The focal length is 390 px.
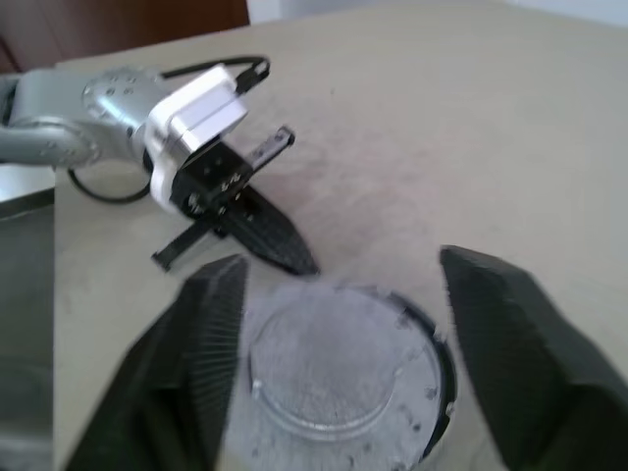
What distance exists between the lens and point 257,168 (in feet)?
0.788

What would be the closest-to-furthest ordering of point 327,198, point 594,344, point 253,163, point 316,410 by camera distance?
1. point 594,344
2. point 316,410
3. point 253,163
4. point 327,198

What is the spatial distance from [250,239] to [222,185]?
0.036 meters

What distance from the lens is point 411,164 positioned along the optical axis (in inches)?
13.99

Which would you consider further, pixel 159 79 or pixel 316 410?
pixel 159 79

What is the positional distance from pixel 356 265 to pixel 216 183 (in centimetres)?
11.2

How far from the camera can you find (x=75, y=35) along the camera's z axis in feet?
2.952

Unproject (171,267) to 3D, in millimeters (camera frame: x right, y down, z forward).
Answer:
(-98, 23, 271)

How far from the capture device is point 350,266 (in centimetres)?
27.4

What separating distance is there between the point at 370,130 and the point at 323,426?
0.315m

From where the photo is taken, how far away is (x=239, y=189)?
0.784 feet

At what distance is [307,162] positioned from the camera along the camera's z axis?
37.1cm

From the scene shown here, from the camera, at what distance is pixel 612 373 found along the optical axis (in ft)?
0.198

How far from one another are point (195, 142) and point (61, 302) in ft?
0.504

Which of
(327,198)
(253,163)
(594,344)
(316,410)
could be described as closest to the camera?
(594,344)

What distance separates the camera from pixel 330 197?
13.02 inches

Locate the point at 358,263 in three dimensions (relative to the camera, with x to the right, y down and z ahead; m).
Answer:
(0.034, 0.021, 0.275)

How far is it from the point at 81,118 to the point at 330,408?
22.8 cm

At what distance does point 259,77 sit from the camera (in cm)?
25.1

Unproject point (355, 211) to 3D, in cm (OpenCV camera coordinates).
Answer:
(3.7, -1.8, 31.5)

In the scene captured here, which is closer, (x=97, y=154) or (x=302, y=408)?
(x=302, y=408)

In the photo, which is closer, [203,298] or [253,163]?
[203,298]

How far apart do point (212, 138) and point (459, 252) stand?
15.8 centimetres
